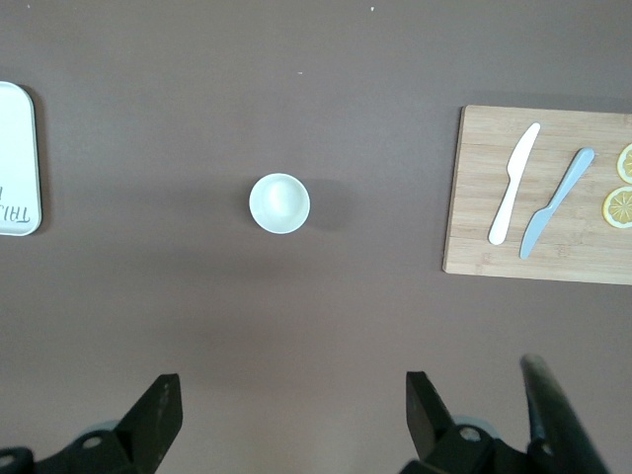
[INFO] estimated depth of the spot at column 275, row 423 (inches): 24.8
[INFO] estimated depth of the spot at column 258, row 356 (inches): 24.0
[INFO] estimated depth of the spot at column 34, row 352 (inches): 24.4
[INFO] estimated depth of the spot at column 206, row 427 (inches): 25.0
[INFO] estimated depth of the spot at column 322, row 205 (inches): 22.1
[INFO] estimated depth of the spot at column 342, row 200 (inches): 22.0
